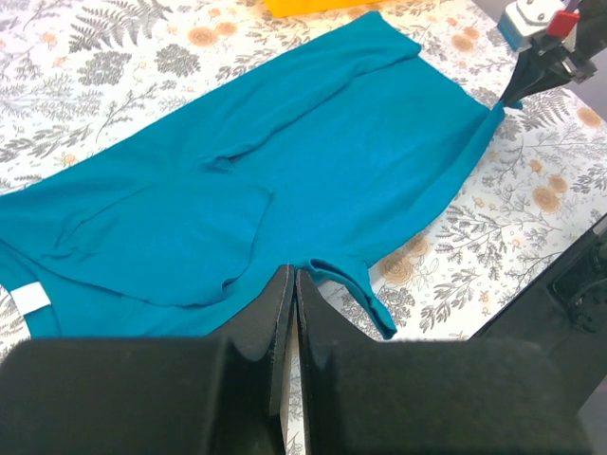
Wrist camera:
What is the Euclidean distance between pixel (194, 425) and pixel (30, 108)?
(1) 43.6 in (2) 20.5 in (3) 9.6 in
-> 2
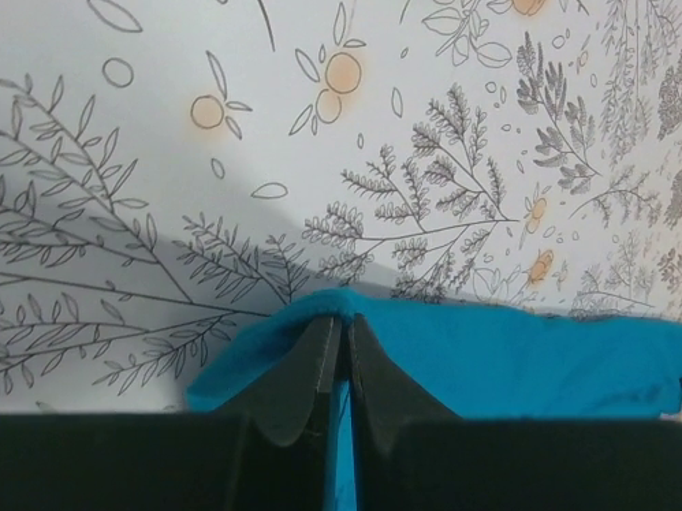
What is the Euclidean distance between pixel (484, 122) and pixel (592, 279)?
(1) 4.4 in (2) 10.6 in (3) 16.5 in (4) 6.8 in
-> 4
